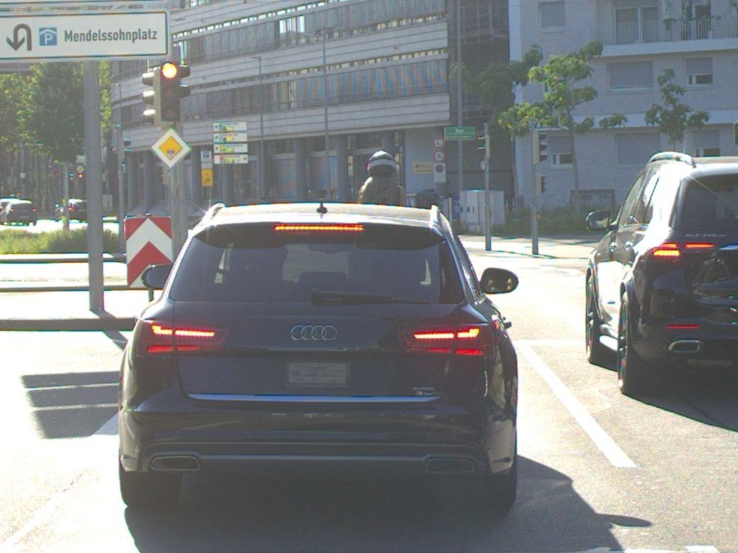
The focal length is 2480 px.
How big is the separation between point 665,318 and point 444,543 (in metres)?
7.06

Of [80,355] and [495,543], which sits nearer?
[495,543]

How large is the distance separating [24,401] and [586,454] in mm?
5149

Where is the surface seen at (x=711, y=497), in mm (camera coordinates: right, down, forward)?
(1688, 1082, 12210)

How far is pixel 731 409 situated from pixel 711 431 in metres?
1.56

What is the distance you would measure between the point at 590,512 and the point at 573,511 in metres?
0.08

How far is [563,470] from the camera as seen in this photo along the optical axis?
13447 mm

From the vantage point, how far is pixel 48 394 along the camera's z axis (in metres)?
18.5

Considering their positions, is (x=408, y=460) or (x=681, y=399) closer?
(x=408, y=460)

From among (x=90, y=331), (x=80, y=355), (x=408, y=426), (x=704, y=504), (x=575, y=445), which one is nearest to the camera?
(x=408, y=426)

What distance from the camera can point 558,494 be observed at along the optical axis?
1227 centimetres

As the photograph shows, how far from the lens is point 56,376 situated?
2000cm

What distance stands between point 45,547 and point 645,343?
866 cm

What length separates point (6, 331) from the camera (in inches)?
1013

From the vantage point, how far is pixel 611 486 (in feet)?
41.8

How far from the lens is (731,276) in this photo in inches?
682

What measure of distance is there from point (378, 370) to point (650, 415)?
20.4ft

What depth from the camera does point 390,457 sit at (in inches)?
416

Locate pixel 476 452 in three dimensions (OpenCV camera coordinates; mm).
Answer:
(458, 747, 10624)

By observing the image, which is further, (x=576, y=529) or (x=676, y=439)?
(x=676, y=439)

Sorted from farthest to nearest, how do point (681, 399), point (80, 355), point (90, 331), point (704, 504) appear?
1. point (90, 331)
2. point (80, 355)
3. point (681, 399)
4. point (704, 504)

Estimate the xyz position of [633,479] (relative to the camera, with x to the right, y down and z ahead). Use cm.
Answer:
(138, 105, 1296)

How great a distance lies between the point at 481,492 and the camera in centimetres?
1121
